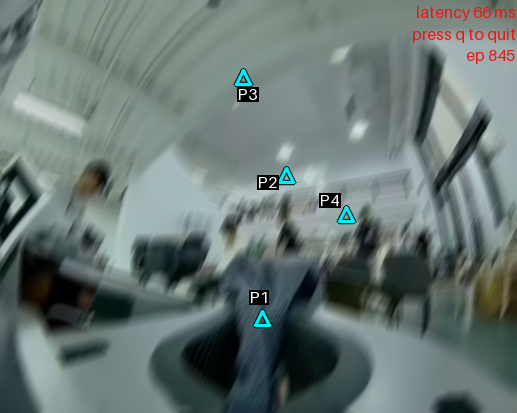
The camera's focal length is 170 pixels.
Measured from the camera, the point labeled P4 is 554 centimetres away.
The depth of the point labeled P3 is 139 centimetres.
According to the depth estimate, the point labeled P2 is 692 centimetres from the camera.
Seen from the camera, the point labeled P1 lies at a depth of 8 centimetres.
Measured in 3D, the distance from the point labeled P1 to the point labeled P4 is 632 centimetres.
